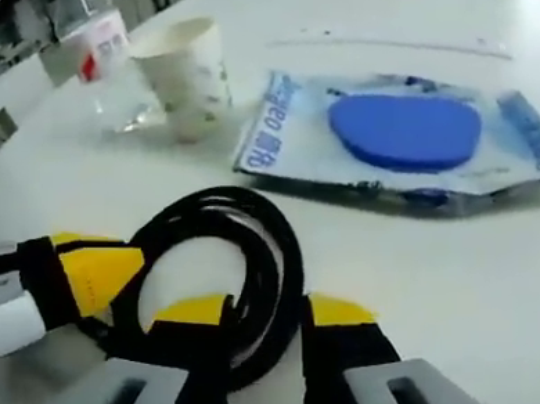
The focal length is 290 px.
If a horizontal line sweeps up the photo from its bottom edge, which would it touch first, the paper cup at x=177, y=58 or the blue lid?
the blue lid

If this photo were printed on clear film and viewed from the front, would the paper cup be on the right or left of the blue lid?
left

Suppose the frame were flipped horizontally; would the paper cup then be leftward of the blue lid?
no

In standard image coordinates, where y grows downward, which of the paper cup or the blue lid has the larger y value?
the blue lid

